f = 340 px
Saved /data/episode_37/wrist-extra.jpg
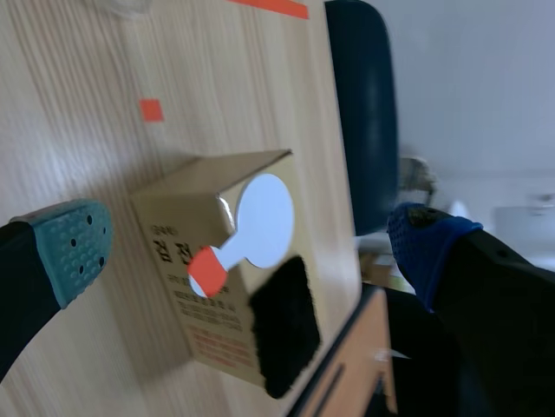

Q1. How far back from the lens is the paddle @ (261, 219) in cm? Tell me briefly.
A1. Measured from the camera, the paddle @ (261, 219) is 24.9 cm away.

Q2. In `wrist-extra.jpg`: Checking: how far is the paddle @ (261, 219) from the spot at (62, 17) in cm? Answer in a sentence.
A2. The Euclidean distance from the paddle @ (261, 219) to the spot at (62, 17) measures 19.4 cm.

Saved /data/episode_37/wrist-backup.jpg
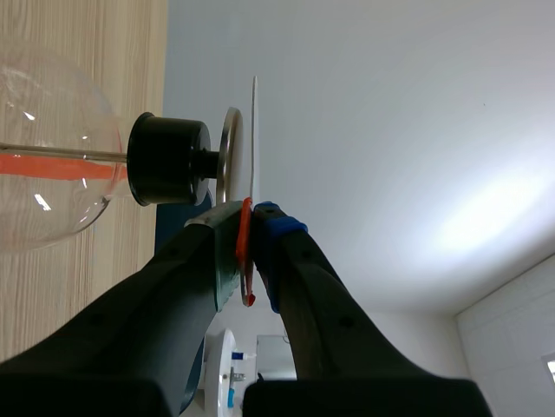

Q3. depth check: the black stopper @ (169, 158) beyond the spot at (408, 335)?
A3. nope

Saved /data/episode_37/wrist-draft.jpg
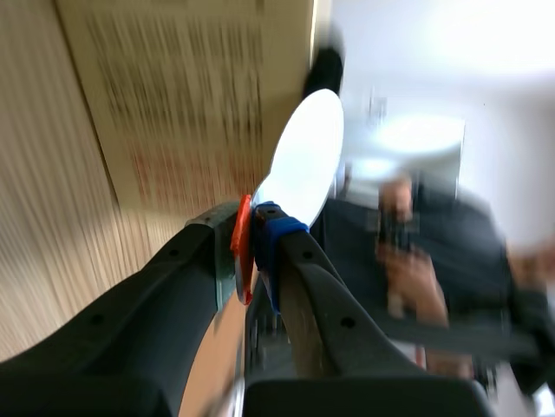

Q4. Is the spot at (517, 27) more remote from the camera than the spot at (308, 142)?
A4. yep

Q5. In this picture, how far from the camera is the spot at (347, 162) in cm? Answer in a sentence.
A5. From where the picture was taken, the spot at (347, 162) is about 282.9 cm away.

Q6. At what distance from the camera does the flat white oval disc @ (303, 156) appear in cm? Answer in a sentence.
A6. From the lens, the flat white oval disc @ (303, 156) is about 16.8 cm away.

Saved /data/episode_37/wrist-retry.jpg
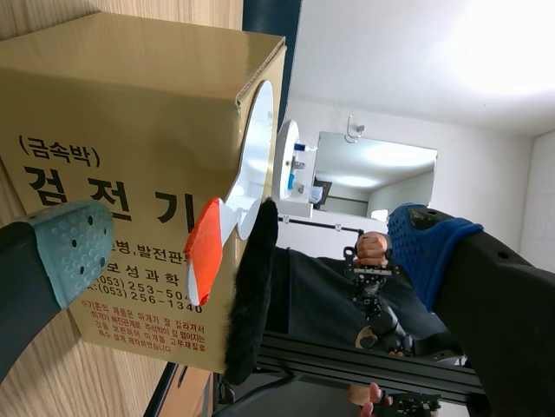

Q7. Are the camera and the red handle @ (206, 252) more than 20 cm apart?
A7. nope

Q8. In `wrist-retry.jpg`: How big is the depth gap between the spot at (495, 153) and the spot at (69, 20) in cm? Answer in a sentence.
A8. Behind the spot at (69, 20), at a greater camera distance, sits the spot at (495, 153), by 247.1 cm.

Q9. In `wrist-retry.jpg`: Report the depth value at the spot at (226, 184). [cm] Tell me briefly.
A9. The depth of the spot at (226, 184) is 12.9 cm.

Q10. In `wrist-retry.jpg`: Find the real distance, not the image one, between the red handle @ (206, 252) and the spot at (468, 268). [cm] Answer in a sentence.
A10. The Euclidean distance from the red handle @ (206, 252) to the spot at (468, 268) measures 6.8 cm.

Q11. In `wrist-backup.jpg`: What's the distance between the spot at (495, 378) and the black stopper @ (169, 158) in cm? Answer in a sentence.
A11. Measured point to point, the spot at (495, 378) and the black stopper @ (169, 158) are 293.2 cm apart.

